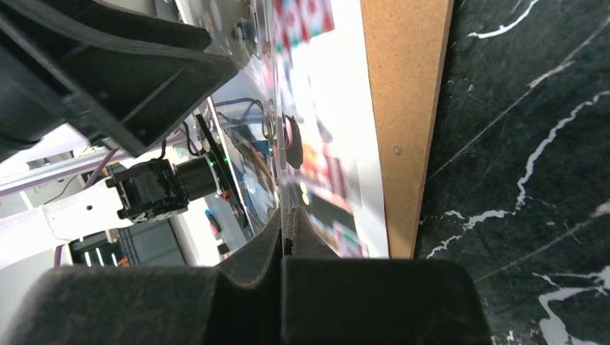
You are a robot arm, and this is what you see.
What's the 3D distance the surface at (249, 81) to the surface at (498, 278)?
Roughly 195 mm
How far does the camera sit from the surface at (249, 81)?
Roughly 230 mm
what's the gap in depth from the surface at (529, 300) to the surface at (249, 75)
Roughly 126 mm
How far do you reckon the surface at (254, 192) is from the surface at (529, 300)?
Roughly 269 mm
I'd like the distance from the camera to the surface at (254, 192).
Roughly 334 mm
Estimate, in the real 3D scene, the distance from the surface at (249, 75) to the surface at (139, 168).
Roughly 284 mm
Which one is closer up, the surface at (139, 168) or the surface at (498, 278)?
The surface at (498, 278)
